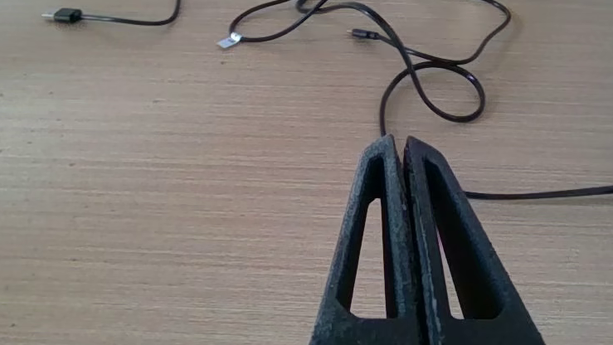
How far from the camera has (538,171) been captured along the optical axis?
316 millimetres

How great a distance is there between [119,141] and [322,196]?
0.449 feet

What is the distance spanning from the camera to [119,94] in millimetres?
381

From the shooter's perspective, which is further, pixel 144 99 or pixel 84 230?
pixel 144 99

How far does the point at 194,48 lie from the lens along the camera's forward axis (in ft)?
1.355

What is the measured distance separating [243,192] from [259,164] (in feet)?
0.077

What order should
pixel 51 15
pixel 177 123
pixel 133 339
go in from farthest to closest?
pixel 51 15 → pixel 177 123 → pixel 133 339

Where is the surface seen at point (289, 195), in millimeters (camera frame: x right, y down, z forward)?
(-8, 13, 311)

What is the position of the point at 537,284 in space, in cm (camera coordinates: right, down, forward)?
(11.9, 5.7, 26.4)

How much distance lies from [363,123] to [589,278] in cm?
16.4

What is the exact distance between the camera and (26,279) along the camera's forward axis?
11.19 inches

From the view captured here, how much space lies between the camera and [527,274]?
0.880 ft

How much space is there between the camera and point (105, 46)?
1.376 feet

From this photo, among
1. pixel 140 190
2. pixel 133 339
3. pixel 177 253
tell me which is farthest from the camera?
pixel 140 190

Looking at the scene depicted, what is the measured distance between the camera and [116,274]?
283 mm

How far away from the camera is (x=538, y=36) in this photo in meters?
0.406

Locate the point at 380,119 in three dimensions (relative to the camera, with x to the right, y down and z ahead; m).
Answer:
(0.050, -0.036, 0.346)

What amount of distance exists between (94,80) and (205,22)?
98mm

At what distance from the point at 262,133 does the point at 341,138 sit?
0.051 m

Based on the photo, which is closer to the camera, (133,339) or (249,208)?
(133,339)

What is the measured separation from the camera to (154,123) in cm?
35.8

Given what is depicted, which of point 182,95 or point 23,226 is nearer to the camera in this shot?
point 23,226

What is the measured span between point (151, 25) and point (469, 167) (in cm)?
27.6
